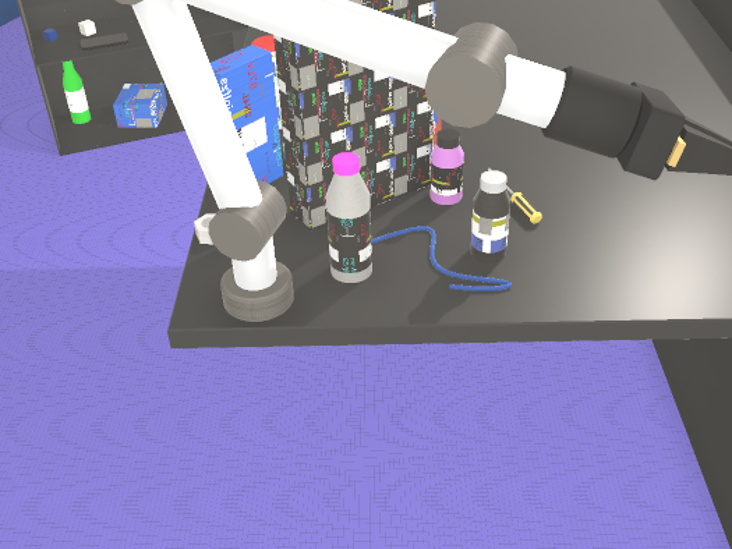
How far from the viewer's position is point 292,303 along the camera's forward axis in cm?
100.9

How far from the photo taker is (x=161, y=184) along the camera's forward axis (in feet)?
8.454

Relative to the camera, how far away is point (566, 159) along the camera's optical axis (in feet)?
4.104

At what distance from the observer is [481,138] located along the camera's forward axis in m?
1.305

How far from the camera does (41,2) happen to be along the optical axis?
2.700 metres

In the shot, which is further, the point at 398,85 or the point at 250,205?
the point at 398,85

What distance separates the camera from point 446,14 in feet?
5.530

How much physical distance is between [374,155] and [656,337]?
0.409 metres

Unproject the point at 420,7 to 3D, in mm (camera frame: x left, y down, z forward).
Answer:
(-64, -317, 1042)

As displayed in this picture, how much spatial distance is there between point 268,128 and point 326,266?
0.231 metres

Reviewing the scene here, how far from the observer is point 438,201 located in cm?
116.8

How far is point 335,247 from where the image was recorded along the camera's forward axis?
1017mm

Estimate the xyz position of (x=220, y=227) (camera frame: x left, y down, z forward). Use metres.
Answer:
(0.153, -0.049, 0.923)

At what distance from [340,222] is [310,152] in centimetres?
12.2

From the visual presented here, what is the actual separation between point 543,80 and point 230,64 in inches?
20.29
